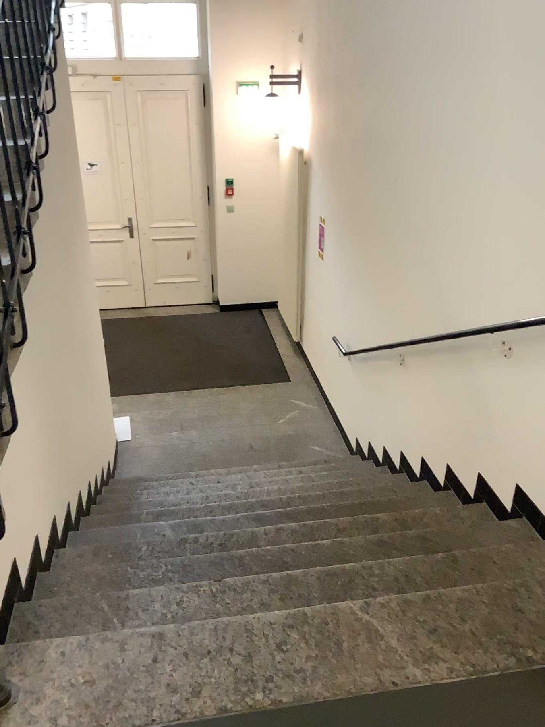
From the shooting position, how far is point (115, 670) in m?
1.64

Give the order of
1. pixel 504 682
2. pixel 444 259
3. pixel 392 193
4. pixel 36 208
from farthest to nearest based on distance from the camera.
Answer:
1. pixel 392 193
2. pixel 444 259
3. pixel 36 208
4. pixel 504 682

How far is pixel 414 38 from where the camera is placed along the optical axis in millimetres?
3505

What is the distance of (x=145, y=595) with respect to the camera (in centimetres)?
206

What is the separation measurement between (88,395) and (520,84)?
250 cm

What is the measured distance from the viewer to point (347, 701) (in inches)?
61.8

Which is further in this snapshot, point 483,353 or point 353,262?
point 353,262

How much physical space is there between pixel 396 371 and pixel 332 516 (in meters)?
1.41

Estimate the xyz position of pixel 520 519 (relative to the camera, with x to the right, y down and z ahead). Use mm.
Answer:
(1029, 648, 2672)

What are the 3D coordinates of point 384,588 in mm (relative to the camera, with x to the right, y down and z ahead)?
(343, 693, 1978)

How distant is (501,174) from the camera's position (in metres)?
2.68

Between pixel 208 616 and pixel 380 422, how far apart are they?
285 cm

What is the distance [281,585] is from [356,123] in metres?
3.61

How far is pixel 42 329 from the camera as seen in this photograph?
2.55 metres

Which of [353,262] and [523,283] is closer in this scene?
[523,283]

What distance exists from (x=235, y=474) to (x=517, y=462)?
7.07 feet

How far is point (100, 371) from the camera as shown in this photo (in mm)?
3970

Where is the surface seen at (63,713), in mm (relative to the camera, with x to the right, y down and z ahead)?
(-498, 833, 1537)

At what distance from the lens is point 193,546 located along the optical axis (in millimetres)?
2599

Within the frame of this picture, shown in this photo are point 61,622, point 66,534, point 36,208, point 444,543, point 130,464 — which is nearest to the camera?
point 61,622

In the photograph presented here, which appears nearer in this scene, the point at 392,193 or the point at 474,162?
the point at 474,162

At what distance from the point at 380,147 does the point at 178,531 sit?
275 centimetres

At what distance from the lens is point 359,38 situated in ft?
14.7
